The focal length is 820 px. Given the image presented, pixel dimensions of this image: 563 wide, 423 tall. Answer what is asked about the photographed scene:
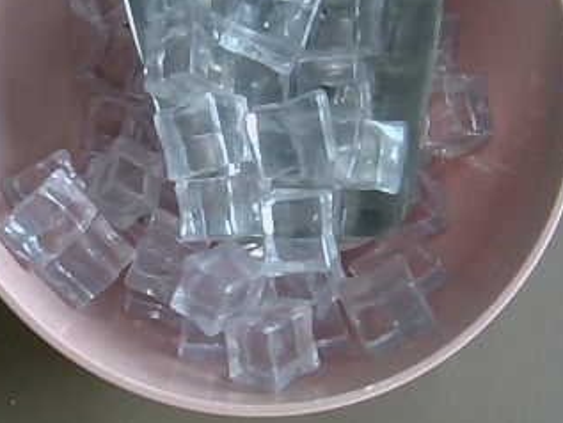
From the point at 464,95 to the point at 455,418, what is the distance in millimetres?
132

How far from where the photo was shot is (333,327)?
0.27 m

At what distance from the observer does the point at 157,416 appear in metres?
0.33

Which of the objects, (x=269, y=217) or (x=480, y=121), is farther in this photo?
(x=480, y=121)

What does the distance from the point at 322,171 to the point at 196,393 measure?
0.08 meters

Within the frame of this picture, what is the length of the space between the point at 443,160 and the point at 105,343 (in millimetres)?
141

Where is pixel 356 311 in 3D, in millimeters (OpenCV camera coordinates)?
(24, 33, 272)

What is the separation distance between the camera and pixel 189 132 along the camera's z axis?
25.9 centimetres

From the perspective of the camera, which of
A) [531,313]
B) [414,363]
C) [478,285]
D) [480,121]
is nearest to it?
[414,363]

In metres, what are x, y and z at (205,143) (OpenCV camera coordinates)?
(-0.024, -0.021, 0.259)

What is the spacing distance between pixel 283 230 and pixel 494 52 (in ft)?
0.34

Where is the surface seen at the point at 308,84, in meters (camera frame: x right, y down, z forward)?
(0.008, -0.040, 0.268)

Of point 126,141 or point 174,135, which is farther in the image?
point 126,141

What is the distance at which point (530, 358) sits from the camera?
352 mm

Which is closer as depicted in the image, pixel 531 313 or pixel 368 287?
pixel 368 287

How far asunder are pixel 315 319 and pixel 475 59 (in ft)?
0.37

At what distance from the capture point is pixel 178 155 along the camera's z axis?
259 millimetres

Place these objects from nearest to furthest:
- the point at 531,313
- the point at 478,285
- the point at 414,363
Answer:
the point at 414,363 → the point at 478,285 → the point at 531,313

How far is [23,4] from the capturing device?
0.28 meters

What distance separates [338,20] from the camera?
0.27 metres

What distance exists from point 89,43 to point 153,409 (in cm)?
14.7

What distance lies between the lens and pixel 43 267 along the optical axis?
0.869ft

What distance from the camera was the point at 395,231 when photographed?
0.949 feet
